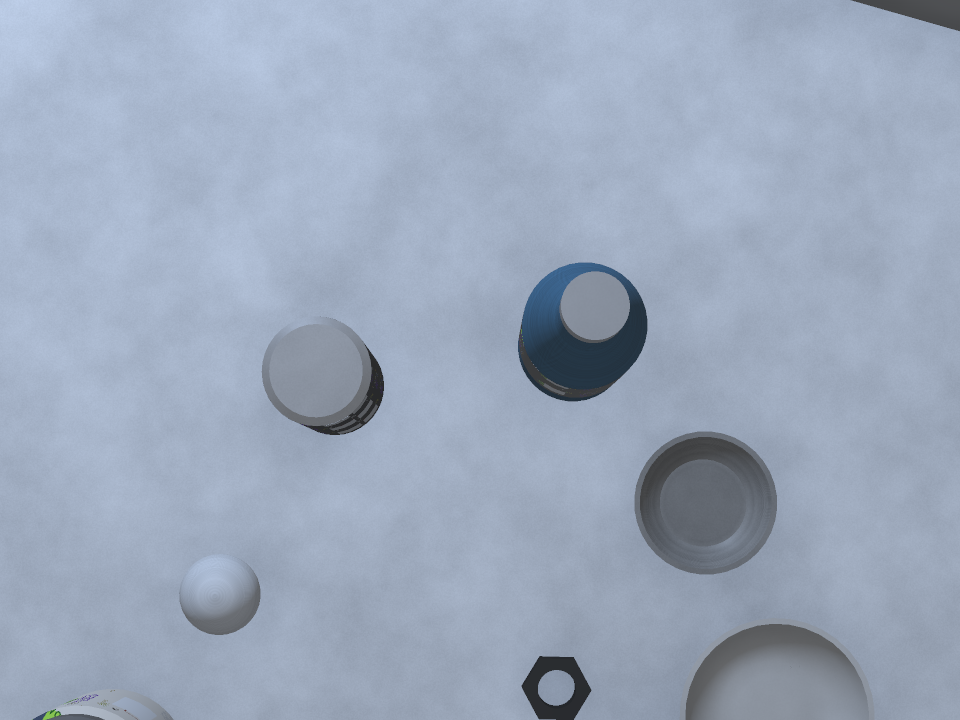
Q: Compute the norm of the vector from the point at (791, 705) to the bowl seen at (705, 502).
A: 0.118 metres
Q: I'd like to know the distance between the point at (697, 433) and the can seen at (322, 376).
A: 0.226 metres
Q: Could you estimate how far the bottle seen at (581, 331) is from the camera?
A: 0.904 metres
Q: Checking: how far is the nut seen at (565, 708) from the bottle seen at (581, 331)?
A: 0.281 metres
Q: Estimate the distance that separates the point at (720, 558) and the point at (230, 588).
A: 0.261 metres
